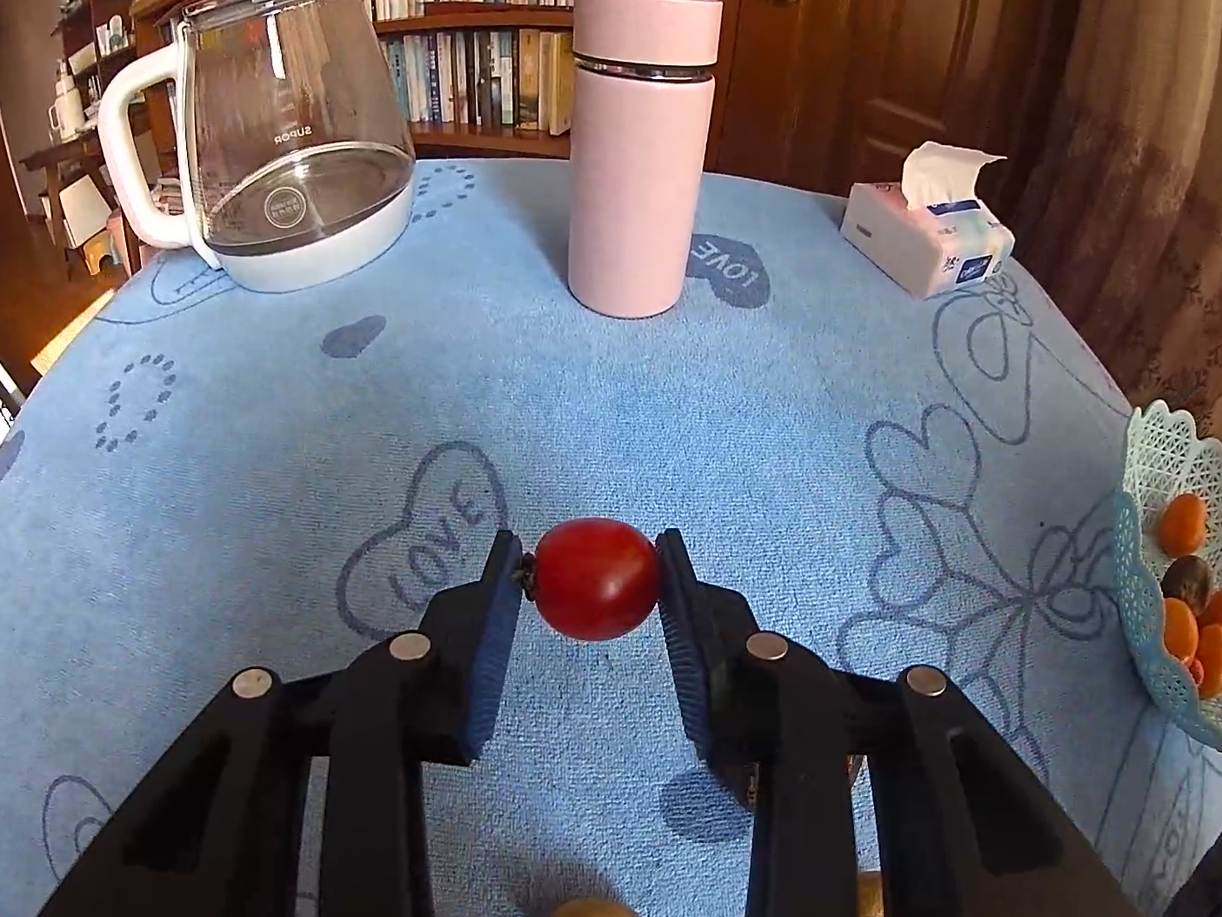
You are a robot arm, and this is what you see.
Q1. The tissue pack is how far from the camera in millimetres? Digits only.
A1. 290

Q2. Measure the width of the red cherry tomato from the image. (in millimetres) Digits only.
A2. 30

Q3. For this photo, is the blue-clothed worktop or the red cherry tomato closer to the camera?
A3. red cherry tomato

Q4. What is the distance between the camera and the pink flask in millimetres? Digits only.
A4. 214

